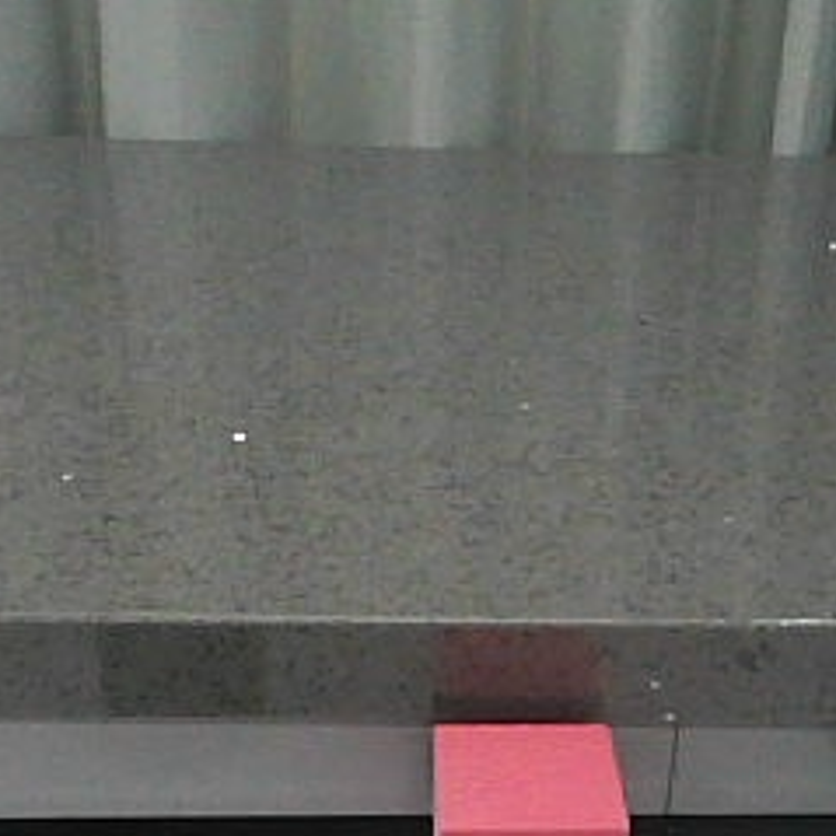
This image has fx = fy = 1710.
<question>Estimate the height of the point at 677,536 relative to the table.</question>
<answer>9.3 centimetres.</answer>
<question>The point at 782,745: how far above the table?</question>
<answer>4.1 centimetres.</answer>
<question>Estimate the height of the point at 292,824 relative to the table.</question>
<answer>0.0 centimetres.</answer>
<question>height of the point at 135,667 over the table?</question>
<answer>7.3 centimetres.</answer>
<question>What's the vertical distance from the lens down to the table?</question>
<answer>37.4 centimetres.</answer>
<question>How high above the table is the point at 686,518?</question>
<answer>9.3 centimetres.</answer>
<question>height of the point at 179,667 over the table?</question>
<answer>7.3 centimetres.</answer>
